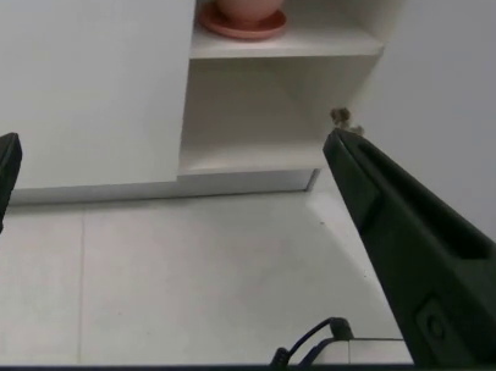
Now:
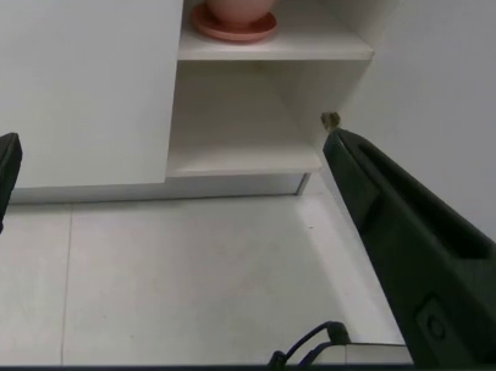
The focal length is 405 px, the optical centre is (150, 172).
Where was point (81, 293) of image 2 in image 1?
[95, 292]
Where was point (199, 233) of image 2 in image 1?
[211, 231]
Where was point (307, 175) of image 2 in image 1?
[317, 171]
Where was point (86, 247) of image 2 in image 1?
[99, 246]
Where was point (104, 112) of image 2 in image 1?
[116, 112]
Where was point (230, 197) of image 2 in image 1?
[241, 194]
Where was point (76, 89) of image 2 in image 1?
[89, 89]
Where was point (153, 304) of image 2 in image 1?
[167, 302]
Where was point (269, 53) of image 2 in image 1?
[280, 50]
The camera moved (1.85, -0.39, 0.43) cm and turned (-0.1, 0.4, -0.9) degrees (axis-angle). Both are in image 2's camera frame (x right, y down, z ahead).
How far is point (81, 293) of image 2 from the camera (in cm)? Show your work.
Match in image 1: (95, 292)
Lens distortion: small
Without the rotation = (95, 292) rotated by (0.1, -0.4, 0.9) degrees = (90, 290)
Shift in x = 90 - 81 = 9 px, too small to triangulate
Depth by eye ≈ 78.9 cm
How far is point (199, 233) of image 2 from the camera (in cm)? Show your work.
Match in image 1: (211, 231)
Lens distortion: small
Without the rotation = (211, 231) rotated by (0.1, -0.4, 0.9) degrees = (207, 231)
Shift in x = 207 - 199 = 8 px, too small to triangulate
Depth by eye ≈ 89.8 cm
